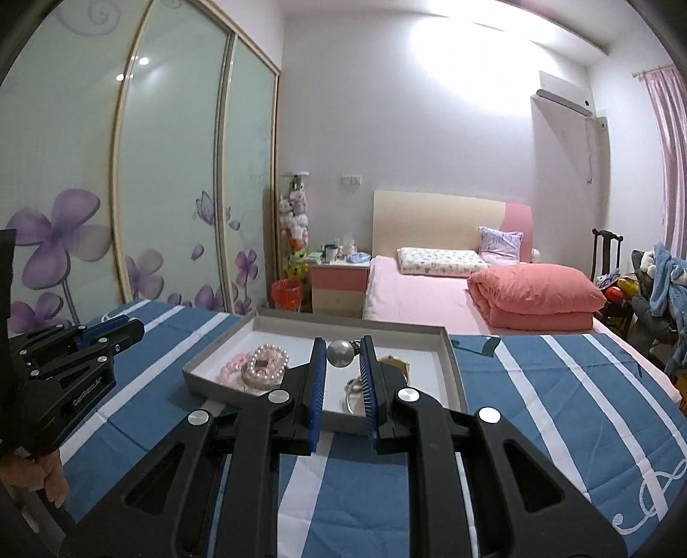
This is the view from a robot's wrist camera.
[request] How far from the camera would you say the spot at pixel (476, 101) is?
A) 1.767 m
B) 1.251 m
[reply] A
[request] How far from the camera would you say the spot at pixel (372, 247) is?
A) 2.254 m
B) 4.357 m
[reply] A
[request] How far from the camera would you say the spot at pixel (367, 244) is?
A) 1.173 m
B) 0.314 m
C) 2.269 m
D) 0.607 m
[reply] C
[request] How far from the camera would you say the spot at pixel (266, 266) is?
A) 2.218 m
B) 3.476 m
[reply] A
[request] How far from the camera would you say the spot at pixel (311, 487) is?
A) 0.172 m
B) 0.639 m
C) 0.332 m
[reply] A
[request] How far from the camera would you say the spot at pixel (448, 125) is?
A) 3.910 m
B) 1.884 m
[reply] B
